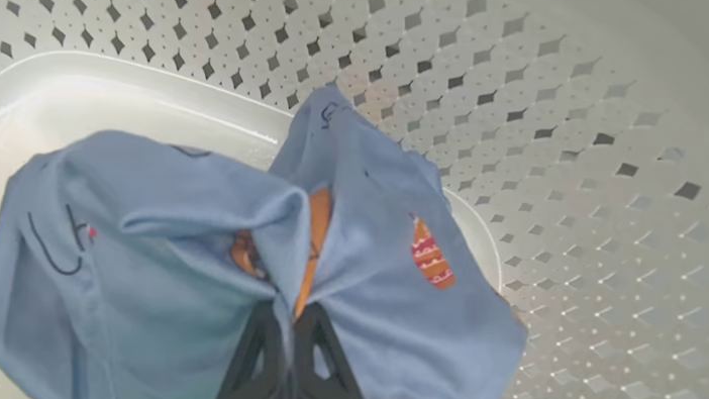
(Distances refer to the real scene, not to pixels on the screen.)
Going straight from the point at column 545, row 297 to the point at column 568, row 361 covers 24 mm.
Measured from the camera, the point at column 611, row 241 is 172 mm away.
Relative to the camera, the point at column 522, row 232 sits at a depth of 205 mm.
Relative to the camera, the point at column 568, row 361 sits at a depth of 183 mm.
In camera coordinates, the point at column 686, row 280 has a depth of 151 mm.
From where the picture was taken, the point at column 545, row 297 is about 197 mm away.
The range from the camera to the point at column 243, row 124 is 210 mm.
